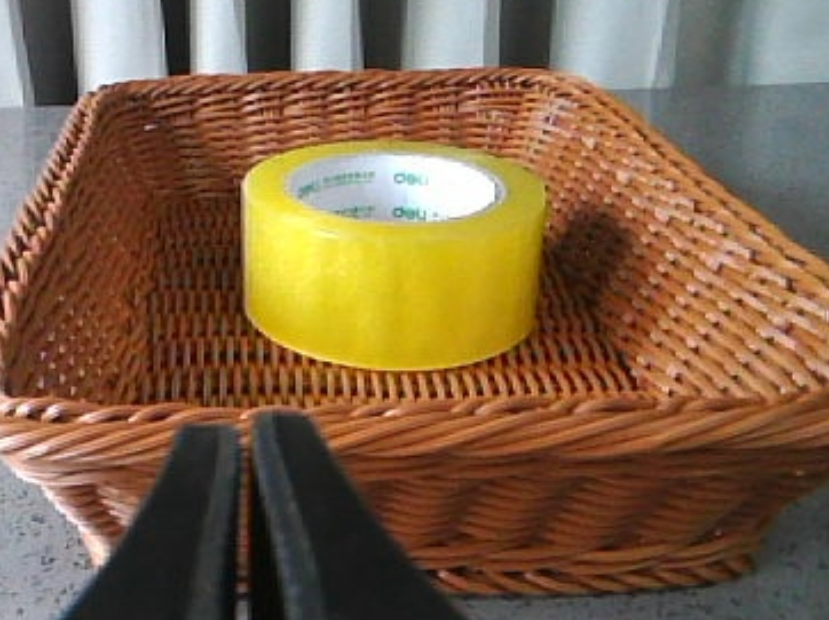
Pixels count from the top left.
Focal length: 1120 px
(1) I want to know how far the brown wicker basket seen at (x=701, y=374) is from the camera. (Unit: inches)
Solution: 13.8 in
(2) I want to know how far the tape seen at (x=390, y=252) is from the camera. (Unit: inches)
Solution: 14.6 in
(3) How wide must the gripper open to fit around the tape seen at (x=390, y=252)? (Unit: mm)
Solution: 107 mm
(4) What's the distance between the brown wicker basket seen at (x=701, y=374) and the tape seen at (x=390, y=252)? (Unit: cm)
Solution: 10.3 cm
